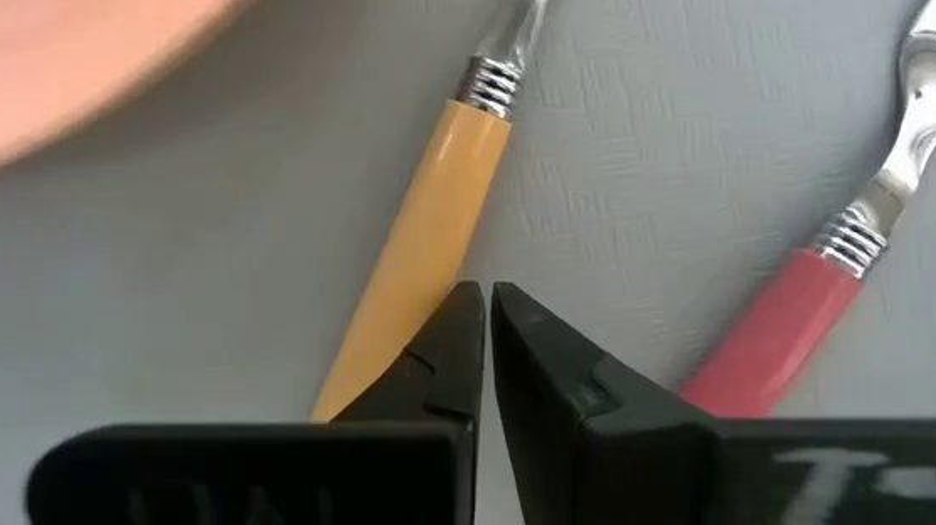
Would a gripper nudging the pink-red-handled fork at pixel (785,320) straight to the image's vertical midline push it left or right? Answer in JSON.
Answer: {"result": "left"}
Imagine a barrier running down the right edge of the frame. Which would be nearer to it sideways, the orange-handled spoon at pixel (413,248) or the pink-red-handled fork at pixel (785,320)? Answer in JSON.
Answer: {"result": "the pink-red-handled fork"}
